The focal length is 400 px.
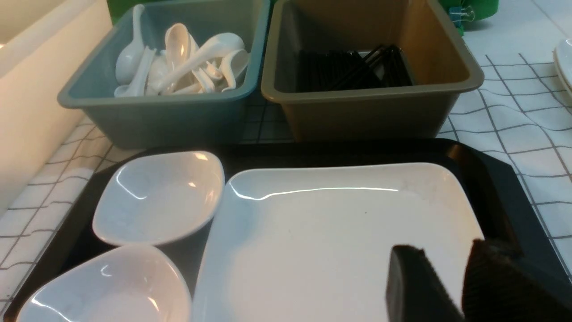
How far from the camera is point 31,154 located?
49.6 cm

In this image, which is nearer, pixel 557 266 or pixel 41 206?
pixel 557 266

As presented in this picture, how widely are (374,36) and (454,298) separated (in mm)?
485

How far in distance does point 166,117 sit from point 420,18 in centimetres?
40.1

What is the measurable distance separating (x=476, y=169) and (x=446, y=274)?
0.414ft

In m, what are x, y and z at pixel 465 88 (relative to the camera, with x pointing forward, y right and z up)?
(0.413, 0.174, 0.081)

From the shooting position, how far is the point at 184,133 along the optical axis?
0.502m

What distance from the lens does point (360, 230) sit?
40.2 centimetres

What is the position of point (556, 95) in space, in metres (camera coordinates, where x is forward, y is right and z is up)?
(0.551, 0.356, 0.098)

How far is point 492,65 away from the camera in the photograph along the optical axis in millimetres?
633

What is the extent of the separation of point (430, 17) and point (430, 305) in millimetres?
568

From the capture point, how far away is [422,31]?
601mm

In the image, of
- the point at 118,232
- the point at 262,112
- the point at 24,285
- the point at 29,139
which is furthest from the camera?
the point at 262,112

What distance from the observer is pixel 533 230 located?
1.130 ft

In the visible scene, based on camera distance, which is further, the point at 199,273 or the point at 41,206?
the point at 41,206

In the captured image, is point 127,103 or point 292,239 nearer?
point 292,239

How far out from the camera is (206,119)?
0.478 metres

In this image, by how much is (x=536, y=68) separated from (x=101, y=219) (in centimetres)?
62.7

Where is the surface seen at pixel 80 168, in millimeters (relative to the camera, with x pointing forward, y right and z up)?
(514, -269, 0)

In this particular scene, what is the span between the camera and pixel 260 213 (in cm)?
42.8

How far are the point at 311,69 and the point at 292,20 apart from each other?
8.3cm

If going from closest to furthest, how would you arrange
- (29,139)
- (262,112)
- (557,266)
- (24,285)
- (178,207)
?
(557,266), (24,285), (178,207), (29,139), (262,112)

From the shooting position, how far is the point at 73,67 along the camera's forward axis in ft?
1.874
